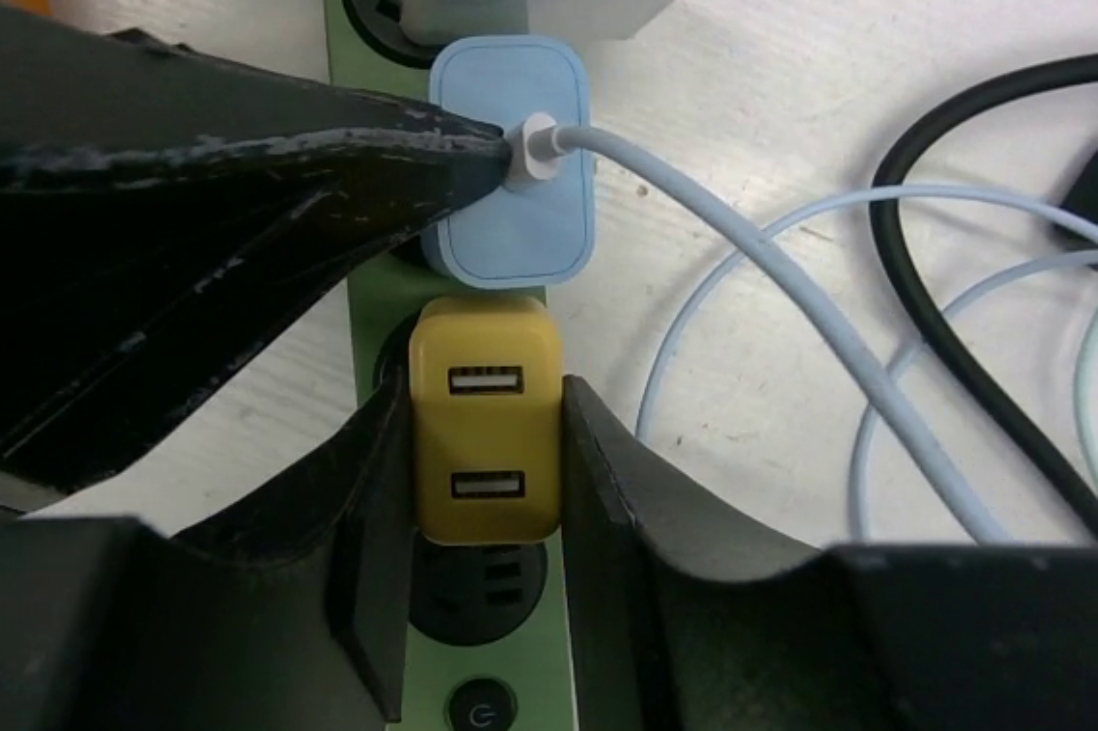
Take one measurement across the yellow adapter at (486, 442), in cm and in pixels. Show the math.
Real span ~ 4.1 cm
Opposite edges: (486, 297), (486, 542)
Span in pixels = 542 - 297 = 245 px
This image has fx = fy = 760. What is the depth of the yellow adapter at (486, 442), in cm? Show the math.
Distance = focal length * real span / span in pixels = 760 * 4.1 / 245 = 12.7 cm
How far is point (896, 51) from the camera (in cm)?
19.8
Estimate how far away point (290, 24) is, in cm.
19.8
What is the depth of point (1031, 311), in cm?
20.3
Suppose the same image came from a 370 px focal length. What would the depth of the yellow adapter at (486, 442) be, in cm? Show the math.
Distance = focal length * real span / span in pixels = 370 * 4.1 / 245 = 6.2 cm
